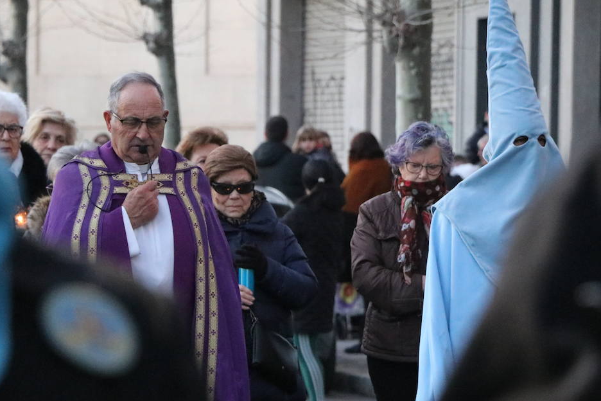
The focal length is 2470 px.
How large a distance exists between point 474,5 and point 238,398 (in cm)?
1887

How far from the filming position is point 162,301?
2812mm

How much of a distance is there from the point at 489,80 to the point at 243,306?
6.86 feet

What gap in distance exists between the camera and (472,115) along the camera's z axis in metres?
27.3

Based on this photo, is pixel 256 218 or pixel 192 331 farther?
pixel 256 218

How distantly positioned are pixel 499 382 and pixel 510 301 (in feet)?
0.36

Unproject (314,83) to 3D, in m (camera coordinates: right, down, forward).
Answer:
(0.19, -1.62, 34.19)

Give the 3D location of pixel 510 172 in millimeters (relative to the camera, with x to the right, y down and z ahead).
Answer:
(720, -96, 8487)

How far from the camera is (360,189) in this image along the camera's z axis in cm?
2098

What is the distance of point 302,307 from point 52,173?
2208mm

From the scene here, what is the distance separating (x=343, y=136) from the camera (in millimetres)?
32568

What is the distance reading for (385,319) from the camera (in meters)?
11.3

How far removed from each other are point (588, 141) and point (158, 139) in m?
6.18

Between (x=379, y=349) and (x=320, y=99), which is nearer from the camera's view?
(x=379, y=349)

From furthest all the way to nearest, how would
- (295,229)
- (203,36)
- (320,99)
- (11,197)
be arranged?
1. (203,36)
2. (320,99)
3. (295,229)
4. (11,197)

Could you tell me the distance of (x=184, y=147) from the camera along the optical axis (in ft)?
44.0

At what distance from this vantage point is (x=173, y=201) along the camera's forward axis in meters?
8.67

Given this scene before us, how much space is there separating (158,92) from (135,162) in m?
0.40

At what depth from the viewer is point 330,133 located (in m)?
33.8

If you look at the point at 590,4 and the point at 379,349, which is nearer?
the point at 379,349

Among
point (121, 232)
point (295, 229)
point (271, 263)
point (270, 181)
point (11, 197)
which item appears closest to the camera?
point (11, 197)

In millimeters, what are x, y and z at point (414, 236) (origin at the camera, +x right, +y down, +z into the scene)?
(528, 165, 11450)

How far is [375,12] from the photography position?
1096 inches
